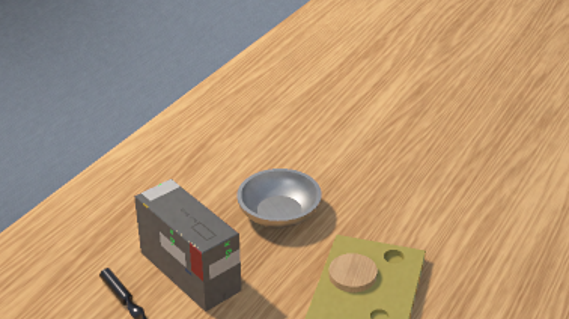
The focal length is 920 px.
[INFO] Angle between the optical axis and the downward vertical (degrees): 54 deg
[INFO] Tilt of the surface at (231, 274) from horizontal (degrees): 90 deg
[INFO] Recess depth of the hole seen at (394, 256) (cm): 0.7 centimetres
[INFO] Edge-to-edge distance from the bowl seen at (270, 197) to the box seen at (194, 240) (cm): 5.5 centimetres
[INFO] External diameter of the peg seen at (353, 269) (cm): 4.4 centimetres
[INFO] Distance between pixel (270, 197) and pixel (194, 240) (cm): 16.3 centimetres
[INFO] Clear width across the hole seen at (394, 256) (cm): 1.9 centimetres
